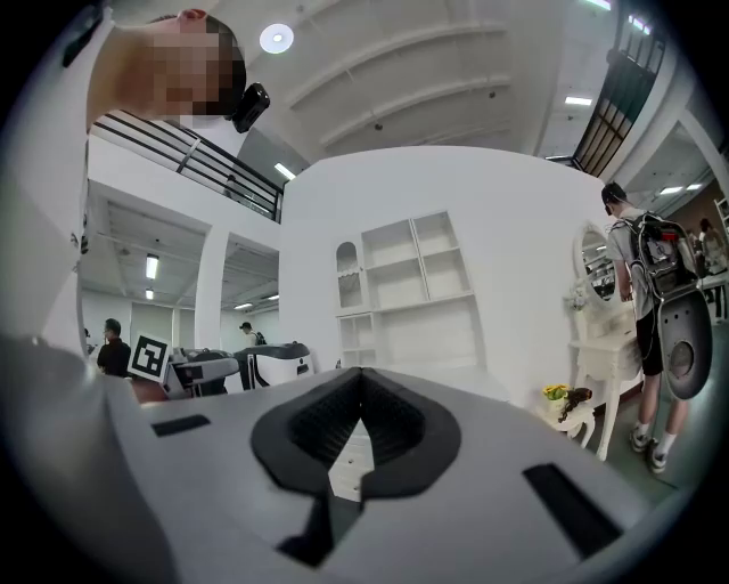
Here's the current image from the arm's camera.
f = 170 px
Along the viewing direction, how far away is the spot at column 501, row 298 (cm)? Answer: Its depth is about 106.2 cm.
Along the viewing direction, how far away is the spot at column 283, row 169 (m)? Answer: It's 4.055 m away.
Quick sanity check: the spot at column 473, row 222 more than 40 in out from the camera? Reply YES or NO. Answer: YES
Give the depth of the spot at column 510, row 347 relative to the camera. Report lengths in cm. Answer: About 97.6 cm from the camera.
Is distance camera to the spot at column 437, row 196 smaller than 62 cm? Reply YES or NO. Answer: NO
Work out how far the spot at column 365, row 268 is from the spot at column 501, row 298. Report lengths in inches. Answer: My estimate is 41.3 in.
